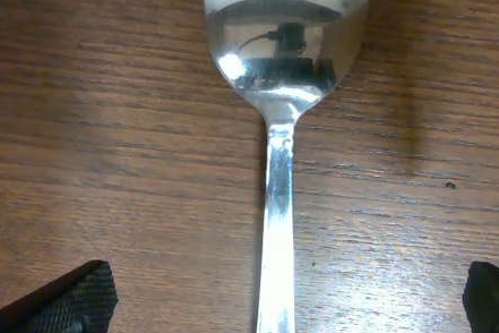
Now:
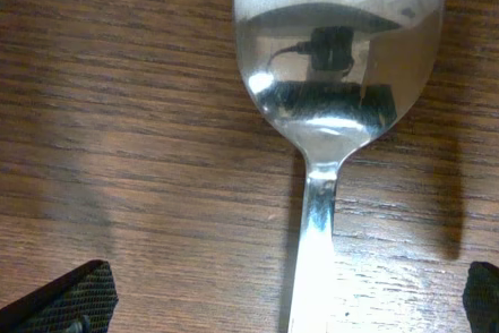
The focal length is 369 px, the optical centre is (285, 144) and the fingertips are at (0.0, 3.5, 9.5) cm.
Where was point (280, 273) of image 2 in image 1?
[254, 228]
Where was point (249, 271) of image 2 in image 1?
[228, 226]
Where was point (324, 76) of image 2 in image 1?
[283, 54]
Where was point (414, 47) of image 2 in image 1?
[349, 28]
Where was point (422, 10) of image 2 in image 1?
[355, 0]
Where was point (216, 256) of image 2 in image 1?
[199, 213]
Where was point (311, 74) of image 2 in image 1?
[275, 54]
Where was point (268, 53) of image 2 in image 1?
[235, 38]
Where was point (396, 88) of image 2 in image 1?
[336, 60]
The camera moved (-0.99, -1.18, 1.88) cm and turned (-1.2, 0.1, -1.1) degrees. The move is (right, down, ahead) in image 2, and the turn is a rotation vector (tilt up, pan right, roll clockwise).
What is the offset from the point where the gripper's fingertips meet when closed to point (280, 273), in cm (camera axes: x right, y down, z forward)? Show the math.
In image 1: (254, 228)
Lens distortion: small
Corrected for the turn = (254, 228) rotated by (1.2, -0.1, 1.1) degrees = (252, 219)
Shift in y = 219 - 273 = -54 px
Pixels from centre = 219 - 144 = 75 px
Depth = (focal length * move down - pixels from centre * move ahead) / shift = (369 * (-1.18) - 75 * 1.88) / (-54) = (-435.42 - 141) / (-54) = -576.42 / (-54) = 10.7 cm
Right of the camera = (x - centre x) * depth / focal length = (280 - 285) * 10.7 / 369 = -0.1 cm
Down from the camera = (y - centre y) * depth / focal length = (273 - 144) * 10.7 / 369 = 3.7 cm
From the fingertips = (right, down, depth) - fingertips = (-0.1, 3.7, 10.7) - (0.0, 3.5, 9.5) = (-0.1, 0.2, 1.2) cm
Is that point where the fingertips would close? maybe
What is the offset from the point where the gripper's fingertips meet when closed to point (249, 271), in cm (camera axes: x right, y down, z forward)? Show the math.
In image 1: (228, 226)
Lens distortion: small
Corrected for the turn = (228, 226) rotated by (1.2, -0.1, 1.1) degrees = (226, 217)
Shift in y = 217 - 271 = -54 px
Pixels from centre = 217 - 144 = 73 px
Depth = (focal length * move down - pixels from centre * move ahead) / shift = (369 * (-1.18) - 73 * 1.88) / (-54) = (-435.42 - 137.24) / (-54) = -572.66 / (-54) = 10.6 cm
Right of the camera = (x - centre x) * depth / focal length = (249 - 285) * 10.6 / 369 = -1.0 cm
Down from the camera = (y - centre y) * depth / focal length = (271 - 144) * 10.6 / 369 = 3.6 cm
From the fingertips = (right, down, depth) - fingertips = (-1.0, 3.6, 10.6) - (0.0, 3.5, 9.5) = (-1.0, 0.1, 1.1) cm
Is that point where the fingertips would close? maybe
